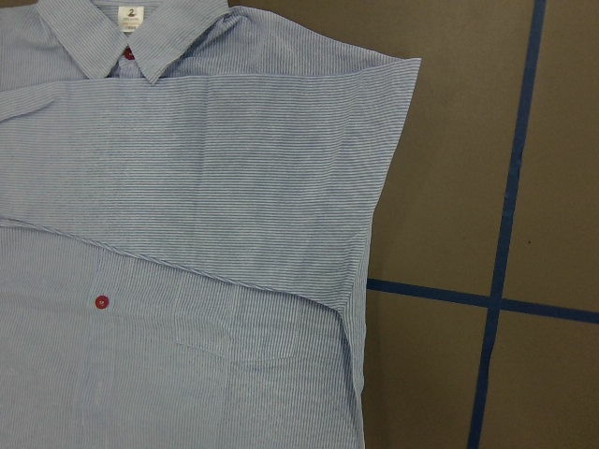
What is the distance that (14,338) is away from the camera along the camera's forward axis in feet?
1.390

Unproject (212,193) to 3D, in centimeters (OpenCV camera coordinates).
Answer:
(-8.1, -2.8, 40.0)

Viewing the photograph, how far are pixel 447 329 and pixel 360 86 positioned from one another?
22.6cm

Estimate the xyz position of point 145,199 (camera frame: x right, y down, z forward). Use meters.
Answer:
(-0.146, -0.022, 0.407)

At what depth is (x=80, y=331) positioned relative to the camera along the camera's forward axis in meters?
0.416

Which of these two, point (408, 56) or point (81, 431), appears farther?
point (81, 431)

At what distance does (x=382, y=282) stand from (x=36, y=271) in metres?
0.332

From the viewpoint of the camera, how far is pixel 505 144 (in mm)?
377

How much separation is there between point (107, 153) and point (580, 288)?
443mm

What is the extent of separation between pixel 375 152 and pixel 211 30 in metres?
0.190

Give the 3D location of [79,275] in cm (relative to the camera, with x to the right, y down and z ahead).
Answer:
(-21.3, 5.0, 41.5)

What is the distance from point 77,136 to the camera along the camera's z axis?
0.416 meters

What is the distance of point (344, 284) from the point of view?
0.375 metres

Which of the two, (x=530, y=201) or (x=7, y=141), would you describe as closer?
(x=530, y=201)

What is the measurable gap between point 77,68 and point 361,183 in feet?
0.976

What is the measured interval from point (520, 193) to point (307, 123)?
0.196m

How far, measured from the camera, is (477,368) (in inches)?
14.87

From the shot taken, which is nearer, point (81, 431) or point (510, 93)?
point (510, 93)

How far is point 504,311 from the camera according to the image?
1.234 feet

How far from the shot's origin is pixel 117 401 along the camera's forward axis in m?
0.410

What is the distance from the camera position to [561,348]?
0.371 m
